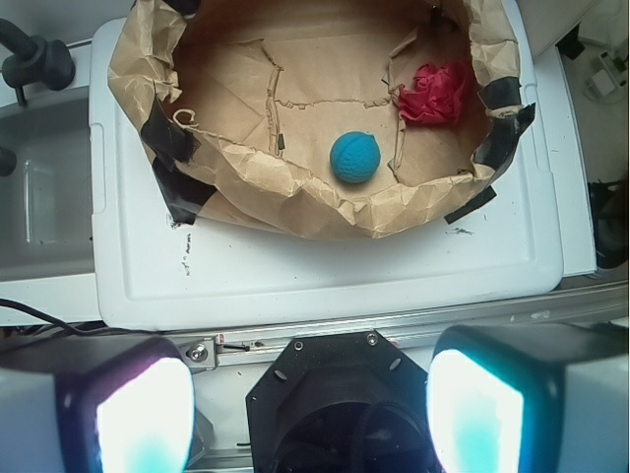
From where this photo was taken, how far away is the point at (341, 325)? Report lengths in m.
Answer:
~0.316 metres
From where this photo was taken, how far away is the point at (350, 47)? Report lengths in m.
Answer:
~0.315 metres
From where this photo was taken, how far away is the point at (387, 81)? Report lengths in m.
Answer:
~0.312 metres
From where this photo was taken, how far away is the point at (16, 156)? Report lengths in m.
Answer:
~0.343 metres
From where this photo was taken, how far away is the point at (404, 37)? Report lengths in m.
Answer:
~0.311 metres
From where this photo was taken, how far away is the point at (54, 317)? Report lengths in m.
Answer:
~0.329 metres
